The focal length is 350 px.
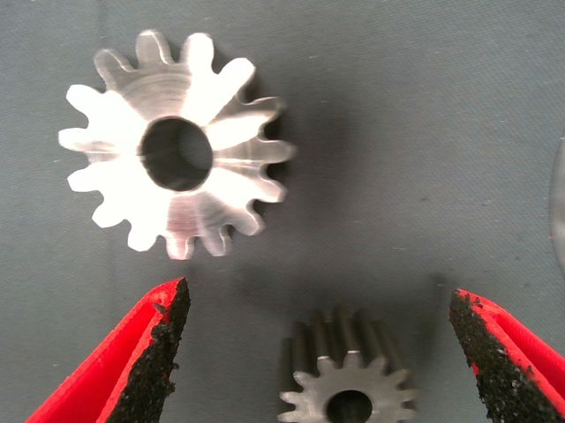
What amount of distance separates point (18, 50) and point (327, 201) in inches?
3.95

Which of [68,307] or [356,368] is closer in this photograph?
[356,368]

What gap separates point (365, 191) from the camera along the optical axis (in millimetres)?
111

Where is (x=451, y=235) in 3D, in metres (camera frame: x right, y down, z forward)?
(0.055, 0.007, 0.115)

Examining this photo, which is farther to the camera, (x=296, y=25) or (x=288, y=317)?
(x=288, y=317)

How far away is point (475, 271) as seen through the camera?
119 millimetres

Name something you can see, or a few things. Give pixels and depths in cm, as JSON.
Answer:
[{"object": "larger gear", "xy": [175, 156], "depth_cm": 9.9}, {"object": "smaller gear", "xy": [346, 382], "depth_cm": 10.0}]

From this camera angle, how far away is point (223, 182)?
3.07 inches

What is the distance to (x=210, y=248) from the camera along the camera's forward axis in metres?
0.082

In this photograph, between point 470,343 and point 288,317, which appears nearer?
point 470,343

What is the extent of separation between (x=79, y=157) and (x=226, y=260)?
56 mm

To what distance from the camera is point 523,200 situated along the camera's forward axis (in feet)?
0.368

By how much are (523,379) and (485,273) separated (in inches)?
2.26

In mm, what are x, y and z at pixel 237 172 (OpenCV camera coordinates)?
(-12, -10, 78)

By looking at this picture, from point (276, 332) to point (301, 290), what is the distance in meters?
0.019

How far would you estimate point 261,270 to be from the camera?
0.384ft

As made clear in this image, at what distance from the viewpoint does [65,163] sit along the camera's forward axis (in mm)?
106

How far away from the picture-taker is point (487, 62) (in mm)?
102
